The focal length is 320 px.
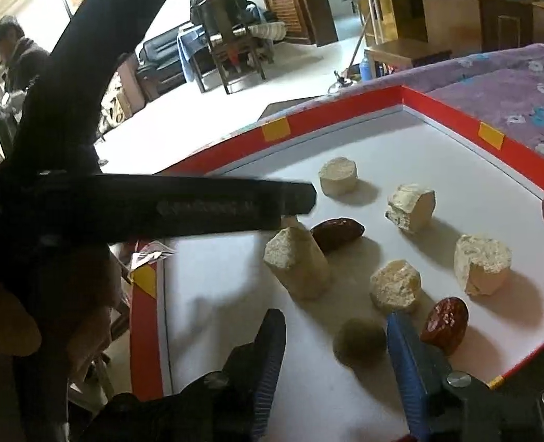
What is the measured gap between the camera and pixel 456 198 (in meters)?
0.182

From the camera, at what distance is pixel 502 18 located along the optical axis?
3.056 feet

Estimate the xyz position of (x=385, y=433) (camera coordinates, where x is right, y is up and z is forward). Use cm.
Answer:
(4.1, -8.5, 10.1)

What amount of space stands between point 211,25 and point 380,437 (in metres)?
3.229

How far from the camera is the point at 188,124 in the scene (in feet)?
9.049

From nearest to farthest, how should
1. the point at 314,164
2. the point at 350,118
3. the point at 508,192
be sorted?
the point at 508,192 → the point at 314,164 → the point at 350,118

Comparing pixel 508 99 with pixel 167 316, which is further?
pixel 508 99

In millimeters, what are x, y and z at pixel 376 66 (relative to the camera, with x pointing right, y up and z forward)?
(492, 786, 1420)

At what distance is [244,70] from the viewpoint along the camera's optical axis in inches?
129.90

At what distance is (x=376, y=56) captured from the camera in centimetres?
135.7

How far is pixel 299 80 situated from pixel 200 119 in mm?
930

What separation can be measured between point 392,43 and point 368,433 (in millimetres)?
1719

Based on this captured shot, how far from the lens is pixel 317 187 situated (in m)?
0.232

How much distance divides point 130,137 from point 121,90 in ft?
3.653

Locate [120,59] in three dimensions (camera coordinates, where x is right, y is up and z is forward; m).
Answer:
(-0.051, 0.052, 0.086)

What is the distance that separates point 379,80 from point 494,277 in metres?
0.302

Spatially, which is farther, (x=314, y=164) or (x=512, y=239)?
(x=314, y=164)

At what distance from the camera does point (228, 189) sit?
10.0cm

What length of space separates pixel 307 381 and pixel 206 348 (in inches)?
2.34

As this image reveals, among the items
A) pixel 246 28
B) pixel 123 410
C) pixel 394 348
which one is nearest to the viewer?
pixel 123 410

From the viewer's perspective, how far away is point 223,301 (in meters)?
0.180

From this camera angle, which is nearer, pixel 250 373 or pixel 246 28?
pixel 250 373

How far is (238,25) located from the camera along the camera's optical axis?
2.709 metres
